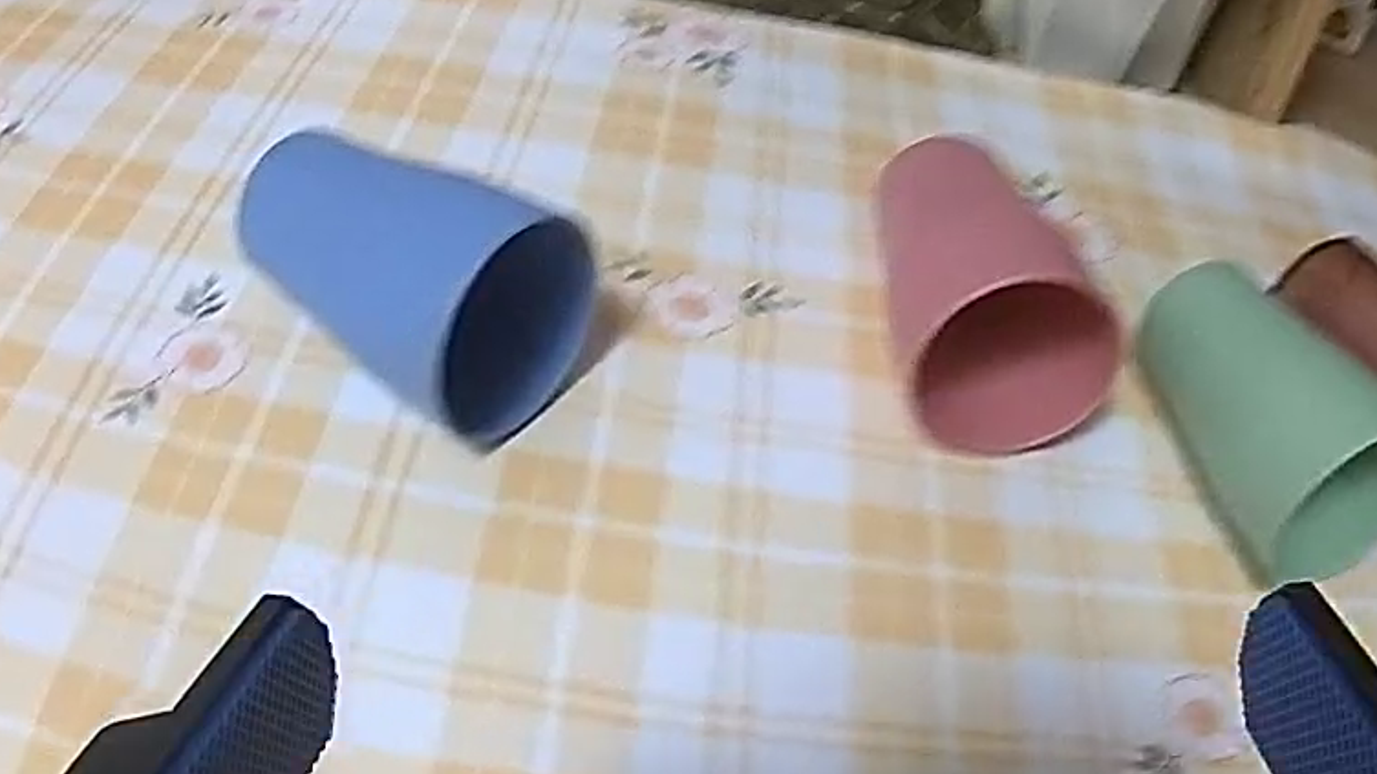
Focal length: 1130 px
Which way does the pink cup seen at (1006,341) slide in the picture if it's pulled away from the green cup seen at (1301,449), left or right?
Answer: Left
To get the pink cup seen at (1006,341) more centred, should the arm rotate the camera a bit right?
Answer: Yes
